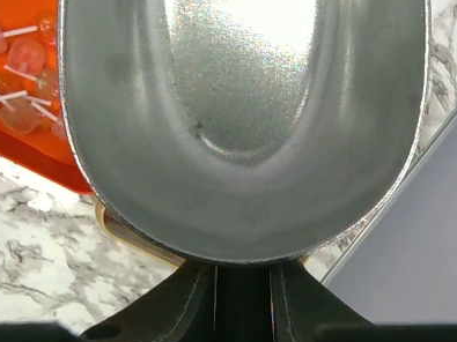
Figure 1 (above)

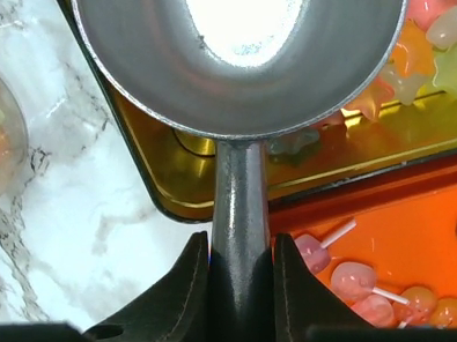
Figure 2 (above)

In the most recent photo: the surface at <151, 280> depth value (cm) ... 23.6
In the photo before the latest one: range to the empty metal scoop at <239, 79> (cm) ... 11.5
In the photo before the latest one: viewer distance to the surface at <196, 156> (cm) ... 11.4
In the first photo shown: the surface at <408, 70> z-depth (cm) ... 10.3
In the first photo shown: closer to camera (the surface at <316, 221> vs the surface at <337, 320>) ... surface at <337, 320>
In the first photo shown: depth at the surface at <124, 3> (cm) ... 10.7
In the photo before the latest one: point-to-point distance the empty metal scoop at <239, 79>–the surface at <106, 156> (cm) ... 3.8
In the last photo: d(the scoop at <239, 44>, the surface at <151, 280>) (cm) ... 14.2
